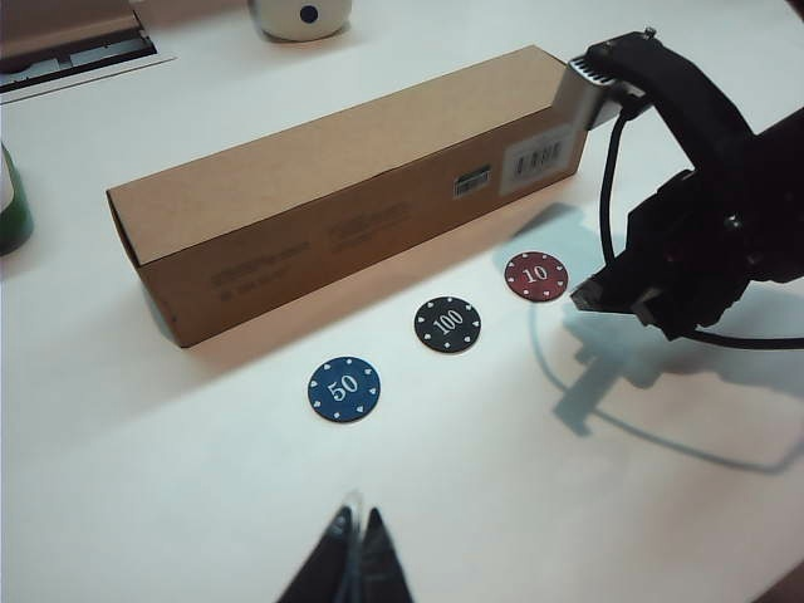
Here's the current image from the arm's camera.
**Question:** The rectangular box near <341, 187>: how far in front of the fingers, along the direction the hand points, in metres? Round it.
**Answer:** 0.23

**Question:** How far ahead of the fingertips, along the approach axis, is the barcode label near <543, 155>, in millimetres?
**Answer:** 310

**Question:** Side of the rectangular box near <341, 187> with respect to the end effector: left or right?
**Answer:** left

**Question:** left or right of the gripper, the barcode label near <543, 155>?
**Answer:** right

